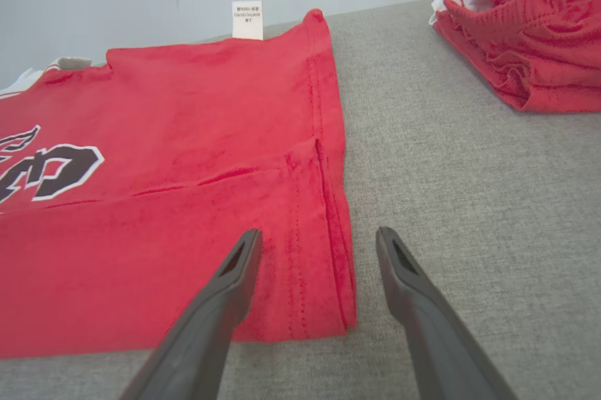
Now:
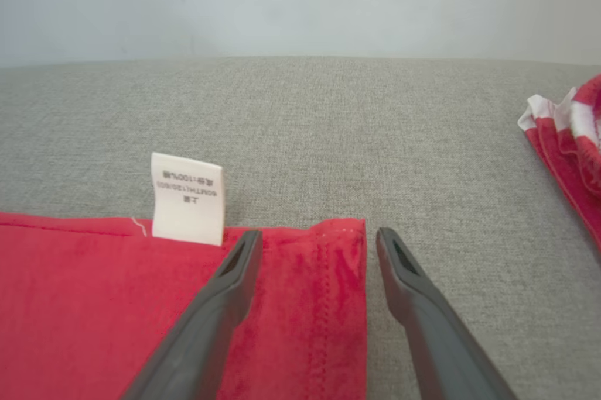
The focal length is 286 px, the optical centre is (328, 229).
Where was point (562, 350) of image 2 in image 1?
[416, 123]
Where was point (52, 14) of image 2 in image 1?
[72, 44]
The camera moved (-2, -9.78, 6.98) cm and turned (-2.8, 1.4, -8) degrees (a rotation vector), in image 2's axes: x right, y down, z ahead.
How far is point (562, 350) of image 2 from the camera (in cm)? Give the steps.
Same point in image 1: (416, 123)
Lens distortion: too large to triangulate
Depth by eye ≈ 8.7 cm
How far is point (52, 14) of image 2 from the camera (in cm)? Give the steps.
Same point in image 1: (72, 44)
Lens distortion: too large to triangulate
Depth by eye ≈ 34.9 cm
